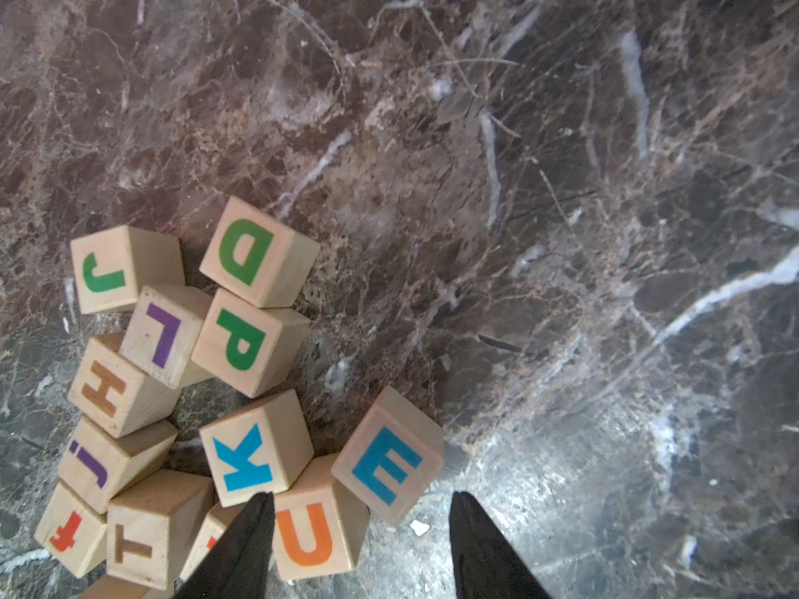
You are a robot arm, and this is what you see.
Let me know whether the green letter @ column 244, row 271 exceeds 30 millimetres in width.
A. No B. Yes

A

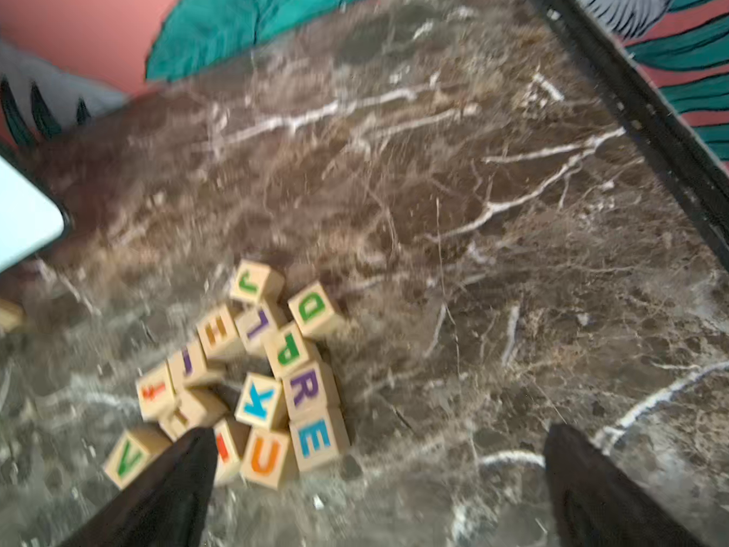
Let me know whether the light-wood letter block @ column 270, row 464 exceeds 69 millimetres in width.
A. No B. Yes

A

